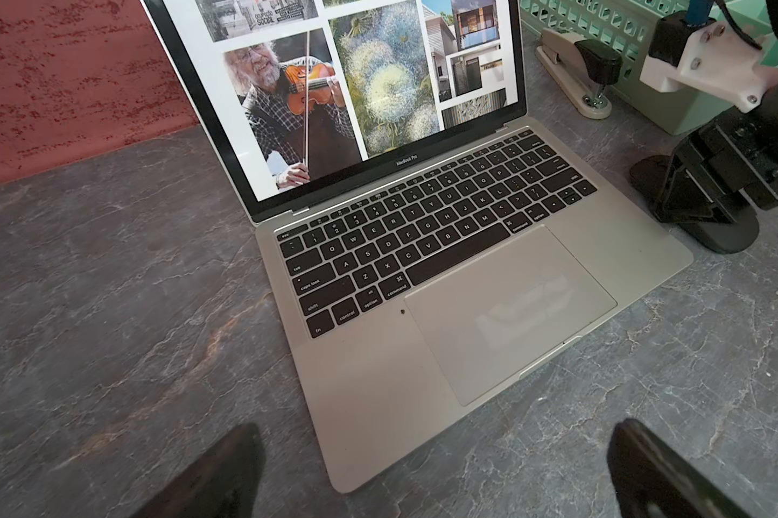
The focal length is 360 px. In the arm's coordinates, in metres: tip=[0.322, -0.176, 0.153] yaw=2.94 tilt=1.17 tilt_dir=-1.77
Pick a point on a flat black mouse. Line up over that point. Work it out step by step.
Flat black mouse: pixel (723, 236)
Spot straight below the gripper: (439, 503)
Error right in the image: about 0.238 m
Error up in the image: about 0.168 m
Image right, in the arm's axes = (cos(yaw), sin(yaw)) = (cos(2.94), sin(2.94)) = (-0.980, 0.200)
Image up, in the arm's axes = (-sin(yaw), cos(yaw)) = (-0.200, -0.980)
Move = error right * image right + error up * image up = 0.238 * (-0.980, 0.200) + 0.168 * (-0.200, -0.980) = (-0.267, -0.117) m
New position = tip + move = (0.322, -0.176) + (-0.267, -0.117) = (0.055, -0.293) m
Length of the move = sqrt((-0.267)^2 + (-0.117)^2) = 0.292 m
Lined up before the move (within 0.02 m)? 0.292 >= 0.02, so no
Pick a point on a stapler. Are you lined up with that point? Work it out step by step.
Stapler: pixel (576, 69)
Spot straight below the gripper: (439, 503)
Error right in the image: about 0.165 m
Error up in the image: about 0.390 m
Image right, in the arm's axes = (cos(yaw), sin(yaw)) = (cos(2.94), sin(2.94)) = (-0.980, 0.200)
Image up, in the arm's axes = (-sin(yaw), cos(yaw)) = (-0.200, -0.980)
Move = error right * image right + error up * image up = 0.165 * (-0.980, 0.200) + 0.390 * (-0.200, -0.980) = (-0.240, -0.349) m
New position = tip + move = (0.322, -0.176) + (-0.240, -0.349) = (0.082, -0.525) m
Length of the move = sqrt((-0.240)^2 + (-0.349)^2) = 0.424 m
Lined up (within 0.02 m)? 0.424 >= 0.02, so no
